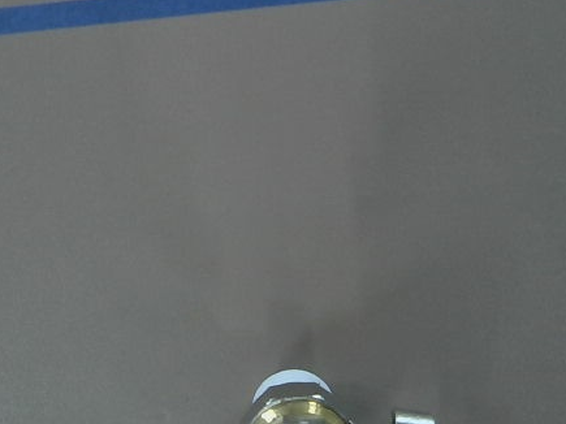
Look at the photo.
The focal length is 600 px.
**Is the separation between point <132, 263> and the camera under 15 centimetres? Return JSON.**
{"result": false}

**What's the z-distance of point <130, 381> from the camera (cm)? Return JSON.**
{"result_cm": 24.8}

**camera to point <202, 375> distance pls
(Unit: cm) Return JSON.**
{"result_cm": 24.9}

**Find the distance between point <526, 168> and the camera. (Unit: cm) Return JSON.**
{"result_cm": 24.1}

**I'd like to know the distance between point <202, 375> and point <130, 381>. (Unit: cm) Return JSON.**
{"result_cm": 2.9}

